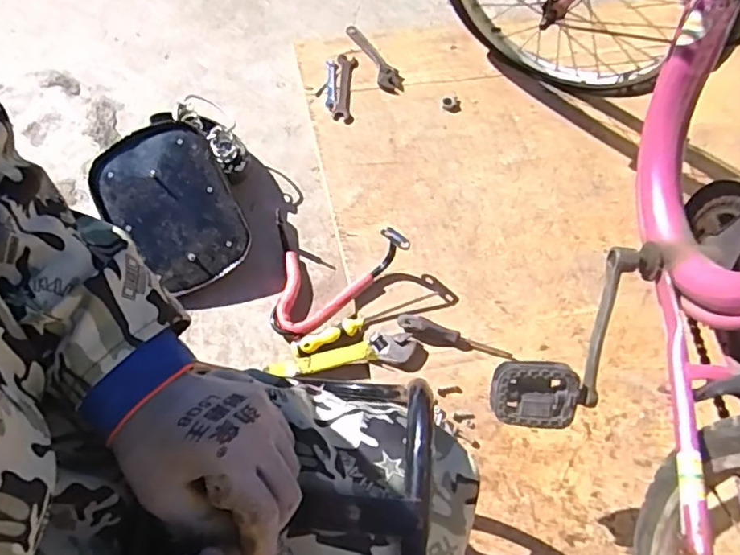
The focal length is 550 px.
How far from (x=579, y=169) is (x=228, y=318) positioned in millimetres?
700

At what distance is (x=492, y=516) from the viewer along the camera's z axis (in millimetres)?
783

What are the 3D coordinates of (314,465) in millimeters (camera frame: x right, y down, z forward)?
(-38, 128, 375)

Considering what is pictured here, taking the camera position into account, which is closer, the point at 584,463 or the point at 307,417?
the point at 307,417

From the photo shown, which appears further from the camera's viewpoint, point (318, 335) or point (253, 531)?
point (318, 335)

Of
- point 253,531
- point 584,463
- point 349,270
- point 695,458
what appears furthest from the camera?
point 349,270

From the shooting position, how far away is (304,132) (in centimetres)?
105.9

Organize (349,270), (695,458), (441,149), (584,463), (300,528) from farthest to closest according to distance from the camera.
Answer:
(441,149)
(349,270)
(584,463)
(695,458)
(300,528)

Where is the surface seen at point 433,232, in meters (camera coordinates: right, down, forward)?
(0.109, -0.078, 0.980)

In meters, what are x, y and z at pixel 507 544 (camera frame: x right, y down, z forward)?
(0.185, 0.362, 0.767)

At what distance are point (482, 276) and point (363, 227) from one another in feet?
0.718

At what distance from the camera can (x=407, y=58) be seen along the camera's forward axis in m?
1.153

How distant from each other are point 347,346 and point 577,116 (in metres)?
0.675

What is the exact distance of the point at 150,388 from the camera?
328mm

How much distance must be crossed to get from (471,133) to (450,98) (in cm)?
8.7

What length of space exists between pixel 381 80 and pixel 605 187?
47.0 centimetres

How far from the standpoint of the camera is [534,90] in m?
1.150

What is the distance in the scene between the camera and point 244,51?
113.5 centimetres

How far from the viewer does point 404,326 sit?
87.8 cm

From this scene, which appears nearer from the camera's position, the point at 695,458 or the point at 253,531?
the point at 253,531

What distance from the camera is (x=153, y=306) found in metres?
0.354

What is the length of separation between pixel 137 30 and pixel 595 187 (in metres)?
0.974

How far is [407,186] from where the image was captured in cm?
102.0
